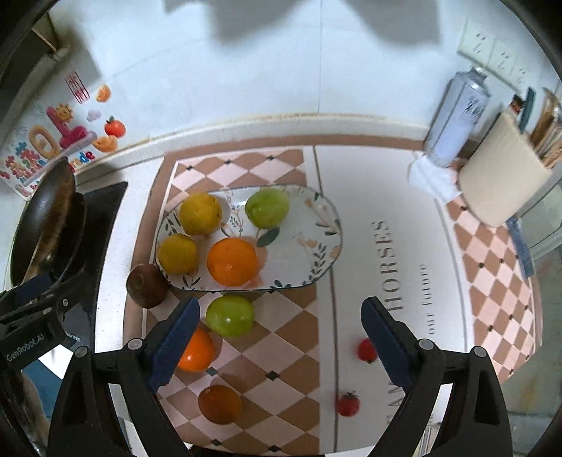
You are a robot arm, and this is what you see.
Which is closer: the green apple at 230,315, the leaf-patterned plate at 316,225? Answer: The green apple is in front.
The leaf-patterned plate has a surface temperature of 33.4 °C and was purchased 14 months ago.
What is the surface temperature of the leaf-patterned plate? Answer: 33.4 °C
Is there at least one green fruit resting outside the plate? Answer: Yes, there is.
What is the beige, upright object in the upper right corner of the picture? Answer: It is a container holding utensils.
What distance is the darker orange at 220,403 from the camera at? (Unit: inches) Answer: Around 7.3 inches.
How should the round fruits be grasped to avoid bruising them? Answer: Gently, with light, even pressure.
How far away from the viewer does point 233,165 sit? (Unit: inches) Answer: Maybe 15.0 inches.
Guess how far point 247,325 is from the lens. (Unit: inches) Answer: The depth is 9.2 inches.
